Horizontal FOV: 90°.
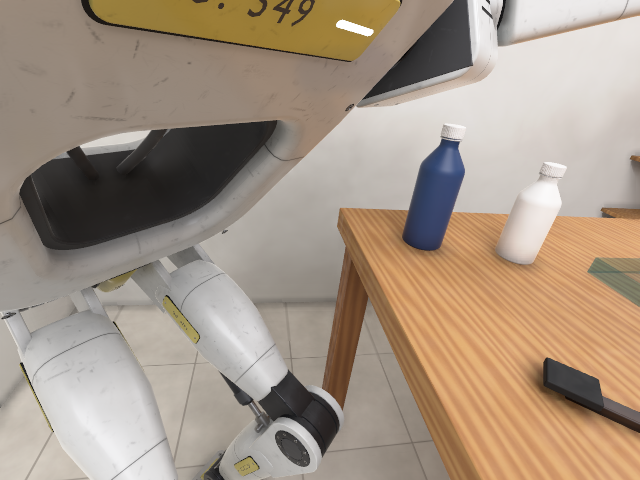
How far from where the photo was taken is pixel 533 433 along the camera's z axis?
12.01 inches

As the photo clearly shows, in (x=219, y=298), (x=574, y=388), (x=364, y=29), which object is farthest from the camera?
(x=219, y=298)

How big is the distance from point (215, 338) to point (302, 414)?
181 mm

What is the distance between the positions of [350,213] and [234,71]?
1.749ft

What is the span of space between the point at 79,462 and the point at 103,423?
0.046 metres

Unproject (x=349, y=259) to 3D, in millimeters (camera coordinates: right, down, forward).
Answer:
(67, 44, 730)

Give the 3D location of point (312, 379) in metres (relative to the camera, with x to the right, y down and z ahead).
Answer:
(-0.027, 0.505, 1.168)

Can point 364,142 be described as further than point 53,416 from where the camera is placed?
Yes

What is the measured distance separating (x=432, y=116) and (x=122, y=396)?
1231 mm

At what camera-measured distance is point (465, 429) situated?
0.988 ft

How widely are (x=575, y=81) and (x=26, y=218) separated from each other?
1648 mm

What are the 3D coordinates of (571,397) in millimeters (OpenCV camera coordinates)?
(256, 160, 328)

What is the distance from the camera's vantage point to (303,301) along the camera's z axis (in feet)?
5.043

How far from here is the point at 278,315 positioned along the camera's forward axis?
144.1 centimetres

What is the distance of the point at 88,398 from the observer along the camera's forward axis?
14.63 inches

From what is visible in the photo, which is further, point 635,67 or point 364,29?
point 635,67

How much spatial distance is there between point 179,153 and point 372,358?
1098 millimetres

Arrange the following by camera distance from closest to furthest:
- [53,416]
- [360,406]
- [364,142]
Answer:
[53,416] → [360,406] → [364,142]

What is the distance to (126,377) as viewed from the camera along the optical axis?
0.402 metres

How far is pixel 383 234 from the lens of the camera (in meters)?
0.646

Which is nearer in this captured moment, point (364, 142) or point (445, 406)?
point (445, 406)

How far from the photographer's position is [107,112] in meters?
0.175

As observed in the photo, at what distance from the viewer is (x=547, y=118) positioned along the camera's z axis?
127.8 centimetres
